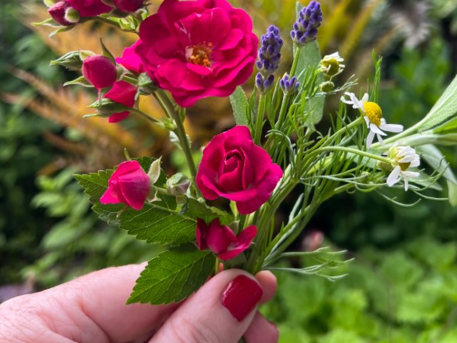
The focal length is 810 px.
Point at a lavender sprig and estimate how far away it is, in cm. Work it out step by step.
Pixel: (307, 23)
Opposite edges: (297, 45), (317, 1)
Apparent size = √((317 - 297)² + (45 - 1)²) = 48 px
Actual size ≈ 1.6 cm
Depth = focal length · actual size / apparent size = 810 · 1.6 / 48 = 27.0 cm
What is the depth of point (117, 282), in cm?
35.1
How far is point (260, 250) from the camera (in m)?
0.315
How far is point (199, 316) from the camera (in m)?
0.312
